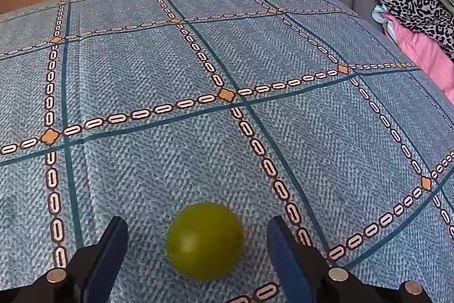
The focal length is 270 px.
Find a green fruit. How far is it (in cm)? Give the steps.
Location: (204, 237)
Edges: (168, 229), (240, 252)
Size in pixels = √((240 − 168)² + (252 − 229)²) = 76 px
Real size ≈ 3.2 cm
Depth = focal length × real size / size in pixels = 270 × 3.2 / 76 = 11.4 cm
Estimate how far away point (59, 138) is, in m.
0.163
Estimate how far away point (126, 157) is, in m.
0.160
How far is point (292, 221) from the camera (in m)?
0.143
